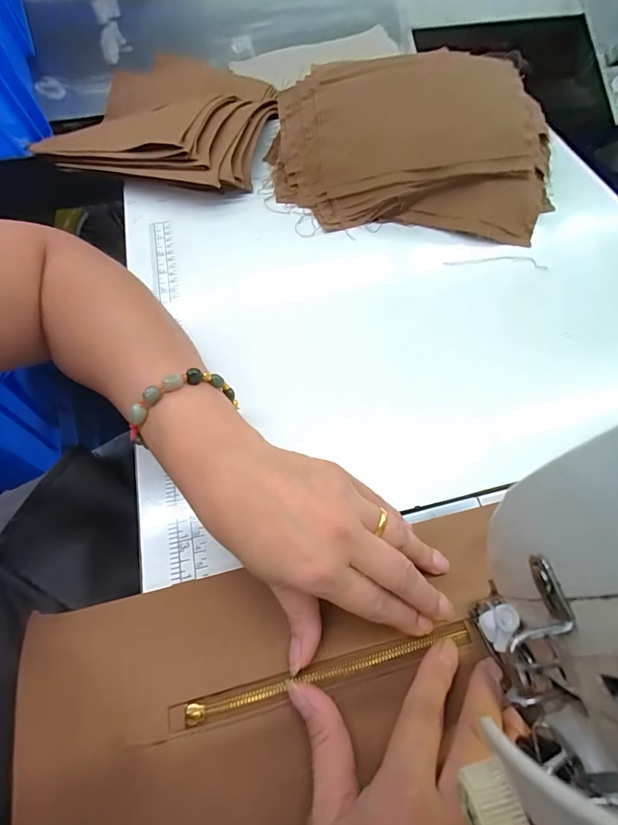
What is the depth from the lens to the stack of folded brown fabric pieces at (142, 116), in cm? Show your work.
Edges: (31, 147), (251, 179)
True span across the view: about 27.4 cm
Apparent span = sqrt((251 - 31)^2 + (179 - 147)^2) = 222 px
Focal length: about 380 px
Distance from the camera = focal length * true span / apparent span = 380 * 27.4 / 222 = 46.9 cm
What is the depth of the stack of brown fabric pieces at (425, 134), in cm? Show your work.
Edges: (269, 149), (549, 171)
True span across the view: about 29.7 cm
Apparent span = sqrt((549 - 269)^2 + (171 - 149)^2) = 281 px
Distance from the camera = focal length * true span / apparent span = 380 * 29.7 / 281 = 40.2 cm
